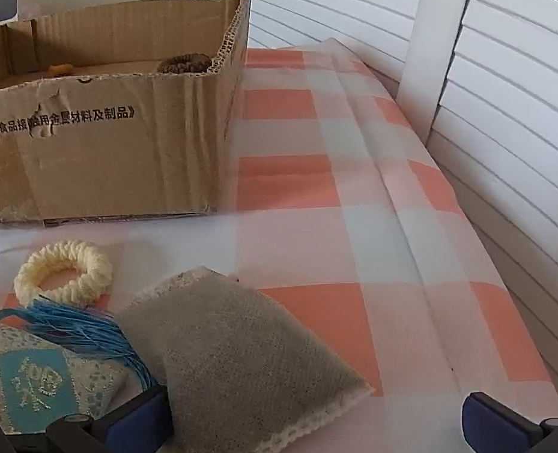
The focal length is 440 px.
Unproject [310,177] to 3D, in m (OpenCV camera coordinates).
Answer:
(0.018, -0.029, 0.264)

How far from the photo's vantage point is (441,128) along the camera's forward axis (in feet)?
1.21

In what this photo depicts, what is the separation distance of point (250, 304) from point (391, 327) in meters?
0.06

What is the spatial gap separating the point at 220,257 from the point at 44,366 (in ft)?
0.32

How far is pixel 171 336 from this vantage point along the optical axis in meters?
0.15

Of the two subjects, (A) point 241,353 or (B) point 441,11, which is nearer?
(A) point 241,353

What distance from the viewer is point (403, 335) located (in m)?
0.18

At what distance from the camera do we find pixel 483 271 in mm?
209

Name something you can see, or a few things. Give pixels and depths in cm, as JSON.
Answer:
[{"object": "blue embroidered sachet", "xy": [35, 377], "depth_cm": 12.9}, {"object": "grey sachet", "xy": [245, 371], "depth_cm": 13.6}, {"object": "cream scrunchie", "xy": [63, 272], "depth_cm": 19.3}]

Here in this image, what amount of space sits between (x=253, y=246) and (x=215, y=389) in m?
0.09

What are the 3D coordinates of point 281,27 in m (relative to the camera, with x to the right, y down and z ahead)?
(-0.002, -0.310, 0.651)

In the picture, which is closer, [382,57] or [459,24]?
[459,24]

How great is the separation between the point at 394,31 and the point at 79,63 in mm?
322

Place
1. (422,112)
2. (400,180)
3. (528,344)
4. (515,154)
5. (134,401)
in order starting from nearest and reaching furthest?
1. (134,401)
2. (528,344)
3. (400,180)
4. (515,154)
5. (422,112)

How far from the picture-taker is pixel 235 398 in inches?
5.13

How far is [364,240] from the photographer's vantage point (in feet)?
0.73

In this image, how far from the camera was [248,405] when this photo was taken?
13.0cm

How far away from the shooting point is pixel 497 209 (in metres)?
0.33
